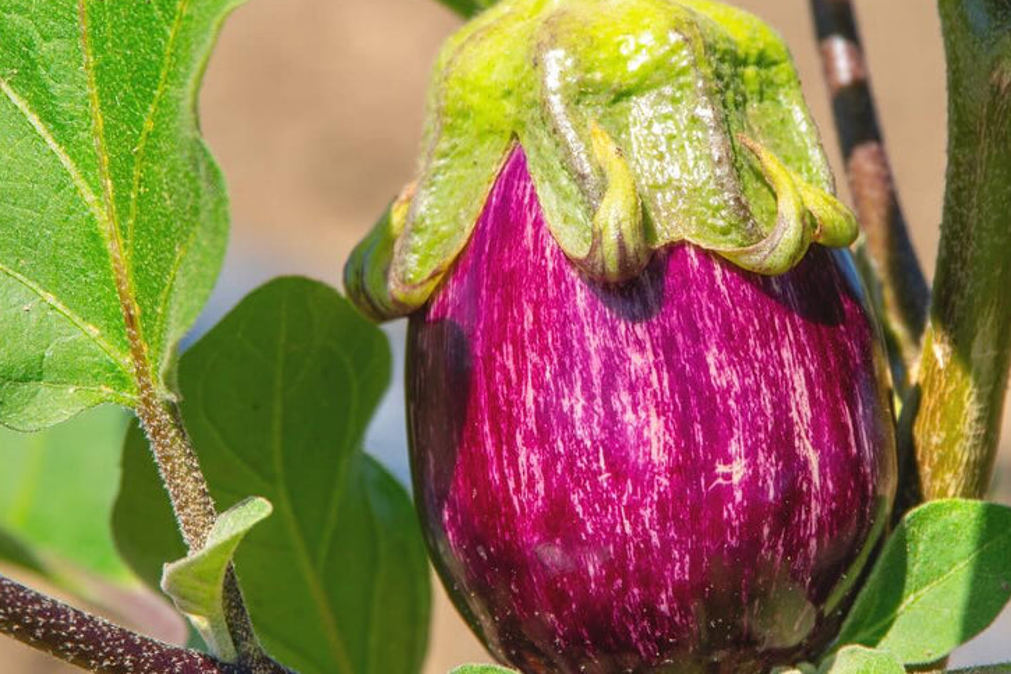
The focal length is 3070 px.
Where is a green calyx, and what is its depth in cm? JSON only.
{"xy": [612, 81], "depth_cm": 43.1}
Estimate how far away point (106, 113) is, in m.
0.422
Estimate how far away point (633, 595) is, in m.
0.416
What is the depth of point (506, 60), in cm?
44.1
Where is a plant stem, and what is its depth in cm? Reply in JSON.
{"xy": [842, 50], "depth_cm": 54.6}
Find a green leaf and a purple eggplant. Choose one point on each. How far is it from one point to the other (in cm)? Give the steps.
Green leaf: pixel (320, 496), depth ≈ 50.7 cm
Purple eggplant: pixel (644, 458), depth ≈ 41.3 cm
Gap across the image ≈ 5.5 cm
Depth gap = 50.7 − 41.3 = 9.4 cm
Total distance = √(gap across the image² + depth gap²) = √(5.5² + 9.4²) = 10.9 cm
